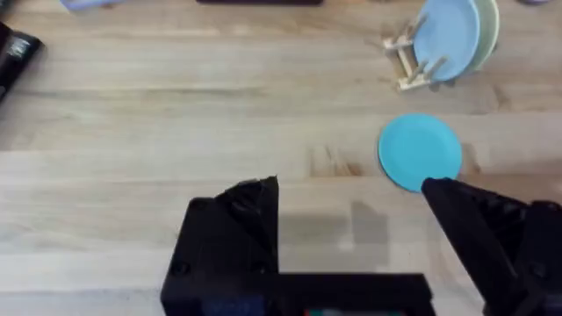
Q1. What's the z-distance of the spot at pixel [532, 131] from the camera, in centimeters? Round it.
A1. 46 centimeters.

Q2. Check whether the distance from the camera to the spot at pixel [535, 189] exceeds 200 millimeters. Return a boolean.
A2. true

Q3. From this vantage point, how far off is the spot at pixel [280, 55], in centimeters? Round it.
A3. I'd say 49 centimeters.

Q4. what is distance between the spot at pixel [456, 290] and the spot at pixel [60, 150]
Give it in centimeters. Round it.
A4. About 56 centimeters apart.

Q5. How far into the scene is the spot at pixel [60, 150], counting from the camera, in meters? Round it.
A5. It's 0.44 meters away.

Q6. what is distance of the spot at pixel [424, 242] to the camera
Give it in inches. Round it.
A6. The spot at pixel [424, 242] sits about 17 inches away.

